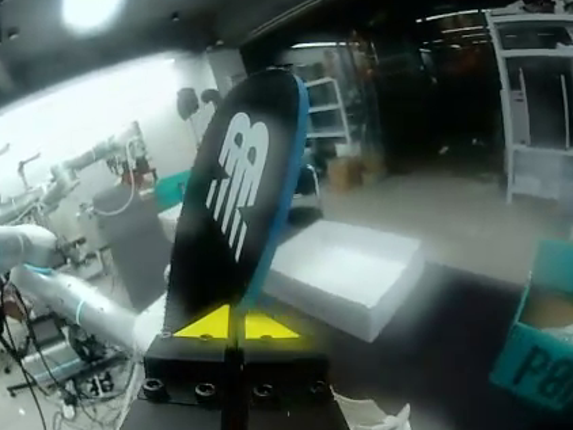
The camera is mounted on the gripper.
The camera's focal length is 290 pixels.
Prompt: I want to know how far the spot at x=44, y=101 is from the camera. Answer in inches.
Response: 109.6

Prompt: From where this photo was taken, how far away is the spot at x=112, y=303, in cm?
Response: 49.1

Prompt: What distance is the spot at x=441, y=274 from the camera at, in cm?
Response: 68.9

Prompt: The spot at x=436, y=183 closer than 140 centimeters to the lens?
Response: No.

